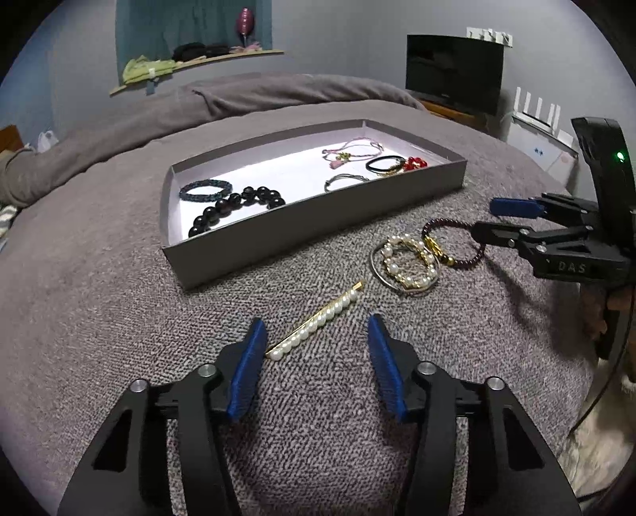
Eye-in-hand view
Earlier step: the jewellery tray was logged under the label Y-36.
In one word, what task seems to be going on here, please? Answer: Sorting
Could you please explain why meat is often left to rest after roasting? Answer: Resting lets the juices settle back through the meat, so less is lost when it is carved.
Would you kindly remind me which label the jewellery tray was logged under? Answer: The jewellery tray was logged under the label Y-36.
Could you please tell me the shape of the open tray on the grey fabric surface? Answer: Rectangular
Tell me the distance between the surface at (179, 153) and the dark screen at (453, 72). Use centimeters. Digits only. Answer: 148.7
Give me the range from the camera to the surface at (243, 392). Use centimeters. Digits only. Answer: 7.3
What's the distance to the dark screen at (453, 72) from the camera position? Use centimeters. Digits only. Answer: 93.6
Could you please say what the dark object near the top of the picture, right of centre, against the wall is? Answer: A flat-screen TV or monitor
